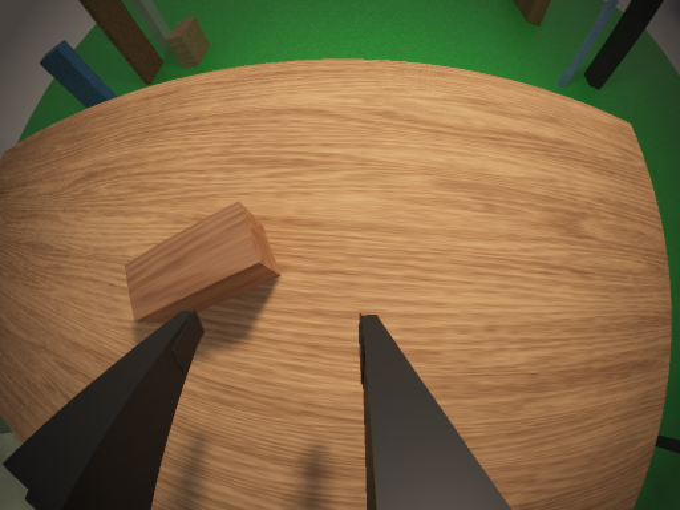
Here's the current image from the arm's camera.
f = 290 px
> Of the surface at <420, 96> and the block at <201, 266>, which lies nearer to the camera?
the block at <201, 266>
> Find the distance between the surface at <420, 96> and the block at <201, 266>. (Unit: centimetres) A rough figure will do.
21 cm
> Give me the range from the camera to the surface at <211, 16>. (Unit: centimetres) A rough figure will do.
175 cm
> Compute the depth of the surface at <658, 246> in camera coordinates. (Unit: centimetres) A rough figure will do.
16 cm
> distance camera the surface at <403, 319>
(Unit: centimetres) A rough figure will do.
17 cm
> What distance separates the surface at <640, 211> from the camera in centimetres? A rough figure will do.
17 cm
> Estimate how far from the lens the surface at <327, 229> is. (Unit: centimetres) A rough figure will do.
19 cm
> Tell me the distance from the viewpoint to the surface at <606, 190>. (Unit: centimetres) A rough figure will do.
18 cm
